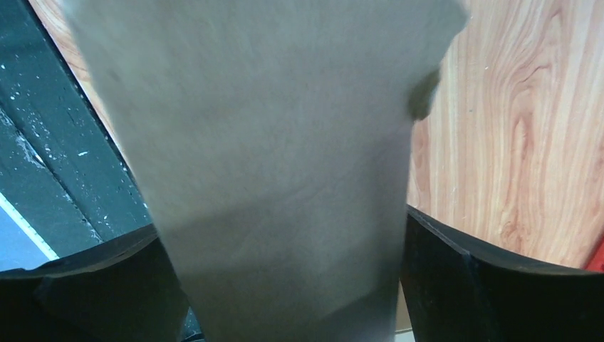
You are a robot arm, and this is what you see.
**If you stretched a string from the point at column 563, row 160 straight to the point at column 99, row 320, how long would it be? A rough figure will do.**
Looks like 0.38 m.

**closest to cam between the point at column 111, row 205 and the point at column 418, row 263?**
The point at column 418, row 263 is in front.

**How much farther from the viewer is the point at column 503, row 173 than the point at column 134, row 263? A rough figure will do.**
I'd say 0.22 m.

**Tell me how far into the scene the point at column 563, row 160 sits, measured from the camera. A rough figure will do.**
About 0.30 m from the camera.

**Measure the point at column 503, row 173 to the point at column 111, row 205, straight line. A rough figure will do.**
0.39 m or so.

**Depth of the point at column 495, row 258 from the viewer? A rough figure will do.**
Looks like 0.07 m.

